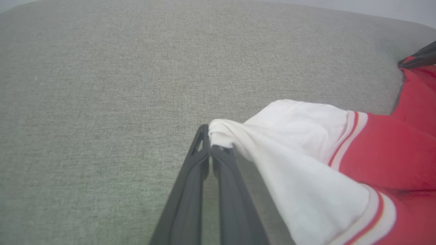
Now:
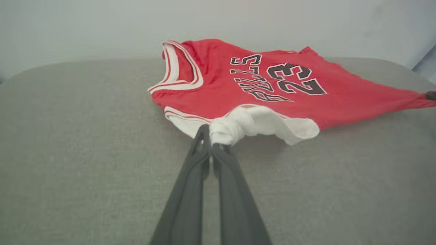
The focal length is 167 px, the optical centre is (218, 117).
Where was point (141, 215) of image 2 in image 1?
[126, 116]
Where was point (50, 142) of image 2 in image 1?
[35, 48]
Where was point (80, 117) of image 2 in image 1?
[69, 29]
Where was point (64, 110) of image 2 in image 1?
[53, 23]
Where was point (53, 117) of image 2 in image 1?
[41, 28]
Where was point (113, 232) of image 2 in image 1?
[94, 129]
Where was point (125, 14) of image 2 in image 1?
out of view
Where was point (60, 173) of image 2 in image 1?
[43, 74]
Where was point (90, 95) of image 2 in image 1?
[81, 11]
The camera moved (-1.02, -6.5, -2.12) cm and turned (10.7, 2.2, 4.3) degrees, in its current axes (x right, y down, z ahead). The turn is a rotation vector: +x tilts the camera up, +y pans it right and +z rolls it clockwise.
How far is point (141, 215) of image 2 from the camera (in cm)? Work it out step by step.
Match in image 1: (126, 116)
Lens distortion: small
Corrected for the turn = (126, 116) rotated by (-10.7, -2.2, -4.3) degrees = (117, 155)
Shift in y = 155 − 215 = -60 px
Pixels from centre = 155 − 117 = 38 px
Depth = (focal length × move down − pixels from centre × move ahead) / shift = (167 × (-6.5) − 38 × (-2.12)) / (-60) = (-1085.5 − (-80.56)) / (-60) = -1004.94 / (-60) = 16.7 cm
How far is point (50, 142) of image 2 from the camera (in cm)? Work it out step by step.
Match in image 1: (35, 48)
Lens distortion: too large to triangulate
Estimated depth ≈ 21.4 cm
